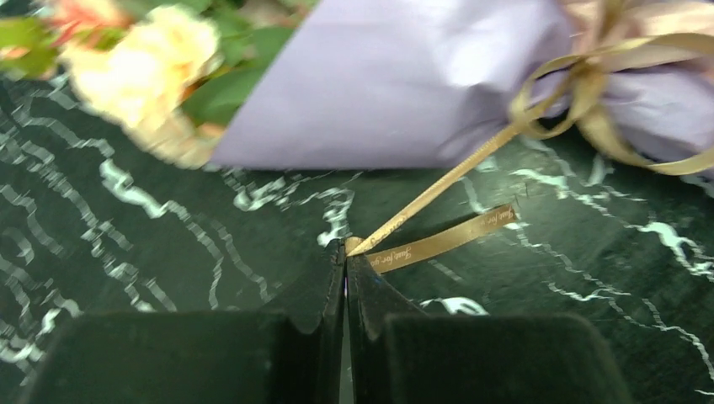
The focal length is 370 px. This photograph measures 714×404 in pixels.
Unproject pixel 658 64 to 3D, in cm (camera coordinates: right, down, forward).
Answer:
(11.9, -5.5, 13.9)

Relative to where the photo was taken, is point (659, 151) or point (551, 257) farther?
point (551, 257)

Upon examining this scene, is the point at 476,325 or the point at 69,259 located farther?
the point at 69,259

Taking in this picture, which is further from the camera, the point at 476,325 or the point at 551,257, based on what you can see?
the point at 551,257

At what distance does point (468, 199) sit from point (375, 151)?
94 millimetres

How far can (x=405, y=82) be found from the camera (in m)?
0.119

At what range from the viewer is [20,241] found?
24.3 centimetres

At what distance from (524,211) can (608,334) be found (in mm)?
85

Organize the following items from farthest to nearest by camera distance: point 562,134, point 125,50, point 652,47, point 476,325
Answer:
point 562,134 → point 125,50 → point 652,47 → point 476,325

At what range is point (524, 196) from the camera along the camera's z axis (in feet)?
0.672

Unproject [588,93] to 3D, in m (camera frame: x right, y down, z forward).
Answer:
(0.094, -0.044, 0.142)

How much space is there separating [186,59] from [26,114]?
17.2 cm

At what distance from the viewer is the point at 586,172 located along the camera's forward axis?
200 mm

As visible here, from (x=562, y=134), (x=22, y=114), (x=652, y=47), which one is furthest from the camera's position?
(x=22, y=114)

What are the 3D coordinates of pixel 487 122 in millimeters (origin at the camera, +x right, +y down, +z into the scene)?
(50, -31, 134)

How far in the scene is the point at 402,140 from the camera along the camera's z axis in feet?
0.432

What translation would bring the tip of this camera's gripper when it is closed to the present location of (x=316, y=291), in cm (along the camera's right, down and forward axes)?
(-0.6, 0.4, -5.9)

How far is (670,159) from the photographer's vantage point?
0.512 ft

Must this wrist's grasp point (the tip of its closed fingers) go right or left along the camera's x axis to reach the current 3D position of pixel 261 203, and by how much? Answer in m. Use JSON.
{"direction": "left", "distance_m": 0.052}

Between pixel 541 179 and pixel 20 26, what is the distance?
0.277m

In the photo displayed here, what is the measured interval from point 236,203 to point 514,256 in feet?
0.552

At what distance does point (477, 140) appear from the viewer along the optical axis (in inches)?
5.47

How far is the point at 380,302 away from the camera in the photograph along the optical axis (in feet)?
0.275

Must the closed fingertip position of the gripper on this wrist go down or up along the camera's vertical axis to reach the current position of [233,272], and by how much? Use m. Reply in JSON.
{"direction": "down", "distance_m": 0.024}

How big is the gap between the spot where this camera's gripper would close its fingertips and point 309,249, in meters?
0.075

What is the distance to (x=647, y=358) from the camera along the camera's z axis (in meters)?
0.203
